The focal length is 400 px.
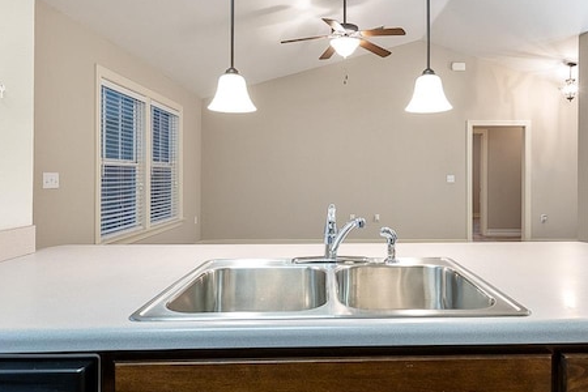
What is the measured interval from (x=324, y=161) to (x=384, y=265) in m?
5.01

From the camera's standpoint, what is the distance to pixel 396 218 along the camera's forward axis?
6.21 m

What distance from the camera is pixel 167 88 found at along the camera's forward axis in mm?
5067

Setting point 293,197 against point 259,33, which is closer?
point 259,33

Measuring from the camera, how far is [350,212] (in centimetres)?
627

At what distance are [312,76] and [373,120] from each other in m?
1.17

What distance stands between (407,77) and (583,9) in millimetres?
2726

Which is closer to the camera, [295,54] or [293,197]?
[295,54]

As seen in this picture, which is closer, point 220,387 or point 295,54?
point 220,387

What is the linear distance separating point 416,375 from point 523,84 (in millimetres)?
6537

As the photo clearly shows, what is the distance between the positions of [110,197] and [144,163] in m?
0.75

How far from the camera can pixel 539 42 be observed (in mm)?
4668

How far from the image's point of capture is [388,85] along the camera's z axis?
20.0 ft

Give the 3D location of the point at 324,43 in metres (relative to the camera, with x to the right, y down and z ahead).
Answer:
(0.41, -2.01, 5.16)

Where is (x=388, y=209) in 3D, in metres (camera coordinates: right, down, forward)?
(1.51, 0.21, 6.23)

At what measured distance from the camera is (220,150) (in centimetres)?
642

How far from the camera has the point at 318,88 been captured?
6211 millimetres

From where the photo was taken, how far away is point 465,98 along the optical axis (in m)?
6.00

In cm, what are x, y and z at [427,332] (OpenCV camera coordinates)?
(26, 27, 78)

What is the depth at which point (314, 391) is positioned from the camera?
80 cm

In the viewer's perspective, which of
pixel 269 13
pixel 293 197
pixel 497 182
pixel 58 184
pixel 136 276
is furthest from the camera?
pixel 497 182

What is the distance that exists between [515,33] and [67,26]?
4.74 metres

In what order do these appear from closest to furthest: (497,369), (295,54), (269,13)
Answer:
(497,369) → (269,13) → (295,54)
